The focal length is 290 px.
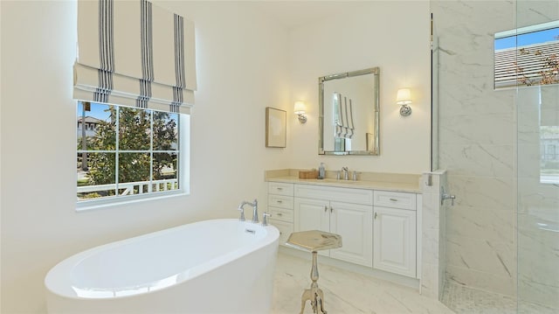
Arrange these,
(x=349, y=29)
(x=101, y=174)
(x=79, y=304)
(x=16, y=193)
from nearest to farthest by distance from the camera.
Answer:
(x=79, y=304) → (x=16, y=193) → (x=101, y=174) → (x=349, y=29)

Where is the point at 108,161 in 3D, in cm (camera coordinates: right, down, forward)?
(-138, 4, 233)

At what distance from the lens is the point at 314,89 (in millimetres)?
3801

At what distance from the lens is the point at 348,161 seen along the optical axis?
3535mm

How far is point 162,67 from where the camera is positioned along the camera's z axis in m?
2.38

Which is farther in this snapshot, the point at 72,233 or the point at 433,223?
the point at 433,223

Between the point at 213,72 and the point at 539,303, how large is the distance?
3.09 metres

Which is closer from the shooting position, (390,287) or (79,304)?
(79,304)

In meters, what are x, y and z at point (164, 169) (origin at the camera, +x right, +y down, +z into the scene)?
(-1.07, 0.11, 2.69)

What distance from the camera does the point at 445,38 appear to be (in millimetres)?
2785

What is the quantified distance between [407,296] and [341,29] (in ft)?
9.85

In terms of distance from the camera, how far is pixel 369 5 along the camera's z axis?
11.0 feet

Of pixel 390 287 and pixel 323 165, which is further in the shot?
pixel 323 165

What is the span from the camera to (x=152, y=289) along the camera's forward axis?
4.22 feet

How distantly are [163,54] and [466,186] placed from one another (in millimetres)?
2931

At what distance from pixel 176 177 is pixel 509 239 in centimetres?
301

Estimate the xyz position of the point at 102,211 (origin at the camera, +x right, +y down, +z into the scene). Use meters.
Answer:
(-1.30, 0.40, 2.11)

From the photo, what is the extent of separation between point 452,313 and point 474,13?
2.60 m

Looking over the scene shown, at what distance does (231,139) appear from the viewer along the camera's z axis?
3.15 m

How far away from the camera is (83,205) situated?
6.84 ft

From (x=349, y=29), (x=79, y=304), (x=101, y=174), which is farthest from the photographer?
(x=349, y=29)

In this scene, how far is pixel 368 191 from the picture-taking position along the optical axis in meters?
2.82

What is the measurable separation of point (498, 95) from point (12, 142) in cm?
361
